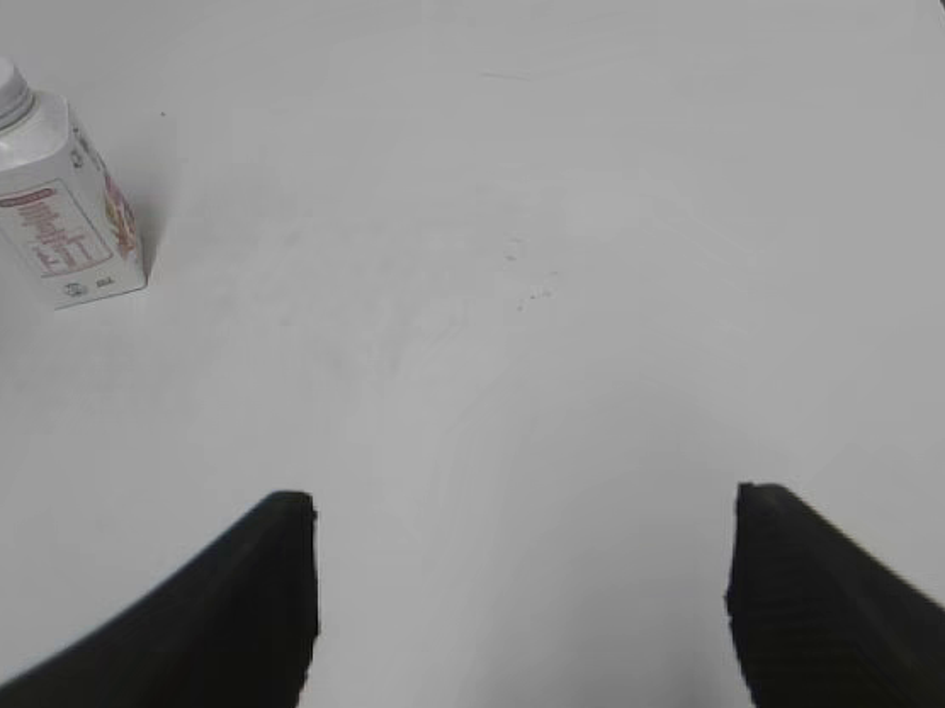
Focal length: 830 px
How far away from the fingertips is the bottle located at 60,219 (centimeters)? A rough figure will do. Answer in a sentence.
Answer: Right now, the bottle located at 60,219 is 37 centimeters from the gripper tips.
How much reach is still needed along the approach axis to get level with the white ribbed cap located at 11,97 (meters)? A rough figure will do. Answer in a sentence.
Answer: The forward distance from the fingertips along the tool axis to the white ribbed cap located at 11,97 is 0.29 meters.
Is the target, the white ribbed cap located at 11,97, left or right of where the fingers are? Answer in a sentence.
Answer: In this image, the white ribbed cap located at 11,97 sits on the gripper's left.
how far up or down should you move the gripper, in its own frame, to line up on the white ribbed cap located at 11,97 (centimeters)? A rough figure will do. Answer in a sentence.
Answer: The TCP, moving up or down in gripper coordinates to center on the white ribbed cap located at 11,97, needs to go 3 centimeters up.
